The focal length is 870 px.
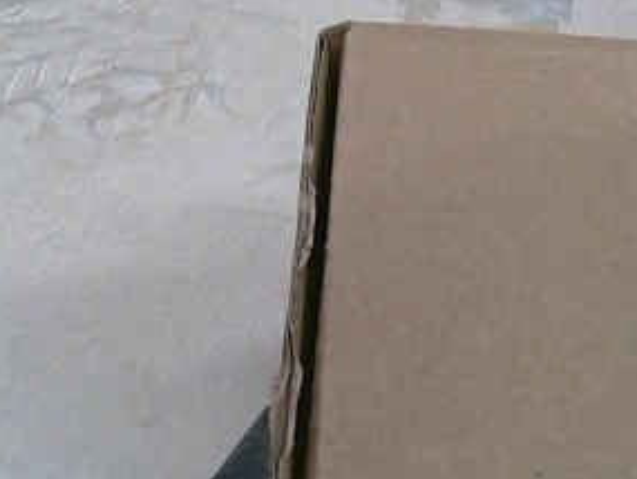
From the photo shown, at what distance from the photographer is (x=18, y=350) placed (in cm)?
18.9

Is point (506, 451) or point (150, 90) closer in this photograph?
point (506, 451)

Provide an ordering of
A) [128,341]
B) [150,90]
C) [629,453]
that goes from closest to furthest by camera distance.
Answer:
[629,453]
[128,341]
[150,90]

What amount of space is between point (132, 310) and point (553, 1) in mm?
140

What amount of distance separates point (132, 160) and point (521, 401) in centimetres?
14.3

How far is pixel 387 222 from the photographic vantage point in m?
0.097

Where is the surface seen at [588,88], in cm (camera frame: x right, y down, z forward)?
(3.2, -1.8, 10.4)

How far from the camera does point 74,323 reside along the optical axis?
0.631 feet

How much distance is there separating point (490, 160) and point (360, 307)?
0.023m

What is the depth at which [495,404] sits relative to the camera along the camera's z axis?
0.289 ft

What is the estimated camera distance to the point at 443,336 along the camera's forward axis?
9.1cm

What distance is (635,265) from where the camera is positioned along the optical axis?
0.307 feet

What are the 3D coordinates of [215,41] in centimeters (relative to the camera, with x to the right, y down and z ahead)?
(-2.6, -5.0, 22.7)

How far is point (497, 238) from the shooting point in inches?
3.76

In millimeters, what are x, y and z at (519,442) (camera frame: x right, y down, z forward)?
(20, 20, 86)

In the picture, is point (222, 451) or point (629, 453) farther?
point (222, 451)

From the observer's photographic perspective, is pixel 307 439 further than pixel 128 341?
No

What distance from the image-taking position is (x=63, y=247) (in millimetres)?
200

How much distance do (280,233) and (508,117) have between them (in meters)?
0.108

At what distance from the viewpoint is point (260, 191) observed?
20.9 cm

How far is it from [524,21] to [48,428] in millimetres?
158

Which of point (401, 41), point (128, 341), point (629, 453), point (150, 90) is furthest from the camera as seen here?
point (150, 90)
